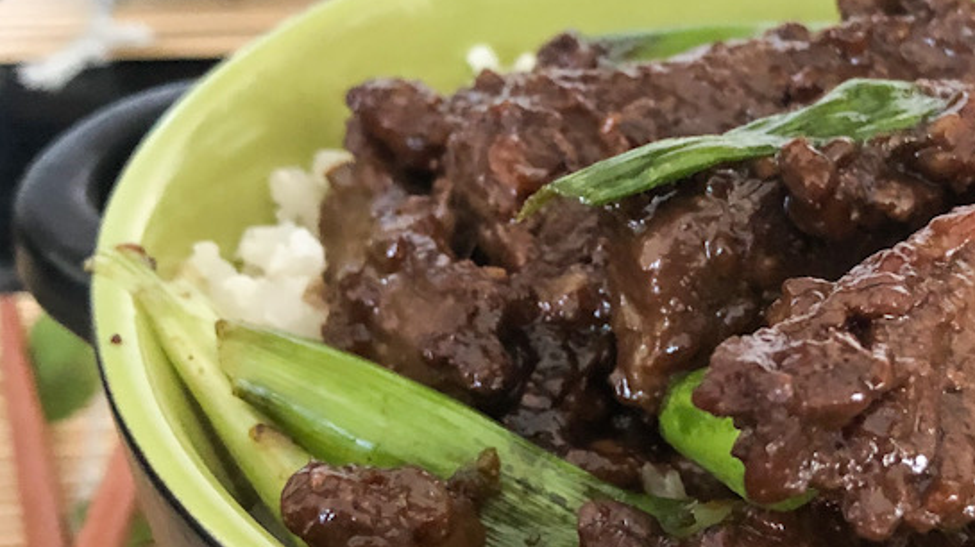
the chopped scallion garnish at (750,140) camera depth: 20.4 cm
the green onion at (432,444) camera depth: 20.9 cm
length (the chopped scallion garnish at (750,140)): 4.0 cm
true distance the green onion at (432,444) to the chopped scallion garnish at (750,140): 4.1 cm
